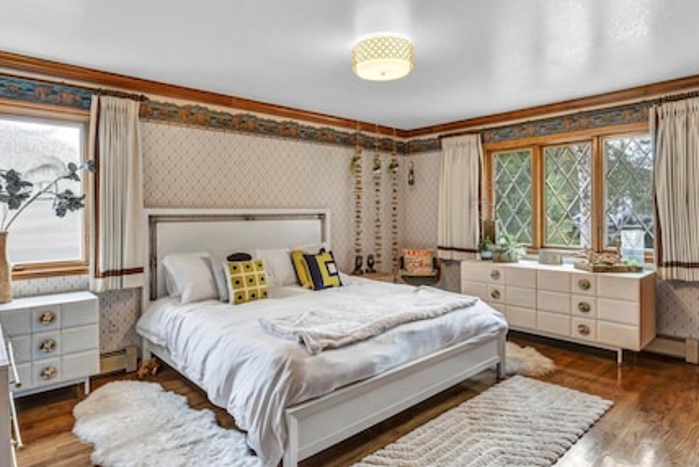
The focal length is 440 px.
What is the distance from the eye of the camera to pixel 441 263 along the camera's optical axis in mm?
5705

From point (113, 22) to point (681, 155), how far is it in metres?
4.40

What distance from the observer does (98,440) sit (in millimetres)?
2574

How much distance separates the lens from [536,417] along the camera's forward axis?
2.93m

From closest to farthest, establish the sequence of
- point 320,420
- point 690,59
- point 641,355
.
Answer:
point 320,420
point 690,59
point 641,355

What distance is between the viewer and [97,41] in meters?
2.78

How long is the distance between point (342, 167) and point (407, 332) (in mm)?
2985

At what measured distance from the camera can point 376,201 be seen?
5845mm

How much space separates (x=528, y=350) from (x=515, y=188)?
73.2 inches

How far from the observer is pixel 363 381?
248cm

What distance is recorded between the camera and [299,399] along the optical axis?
219 cm

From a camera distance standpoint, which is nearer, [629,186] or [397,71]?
[397,71]

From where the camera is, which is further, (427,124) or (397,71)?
(427,124)

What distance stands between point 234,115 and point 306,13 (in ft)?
6.84

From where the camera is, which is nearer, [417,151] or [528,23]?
[528,23]

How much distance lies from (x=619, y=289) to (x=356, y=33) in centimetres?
302

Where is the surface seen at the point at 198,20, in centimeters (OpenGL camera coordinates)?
(-89, 125, -248)

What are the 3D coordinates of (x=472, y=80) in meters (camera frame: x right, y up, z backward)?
(1.05, 1.31, -3.74)

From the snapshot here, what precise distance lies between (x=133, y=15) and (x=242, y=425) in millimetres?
2329

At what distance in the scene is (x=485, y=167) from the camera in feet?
17.3

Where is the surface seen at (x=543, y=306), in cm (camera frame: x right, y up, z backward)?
(185, -69, -430)

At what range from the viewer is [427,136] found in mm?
5827

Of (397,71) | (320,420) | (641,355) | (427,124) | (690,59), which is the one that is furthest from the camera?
(427,124)
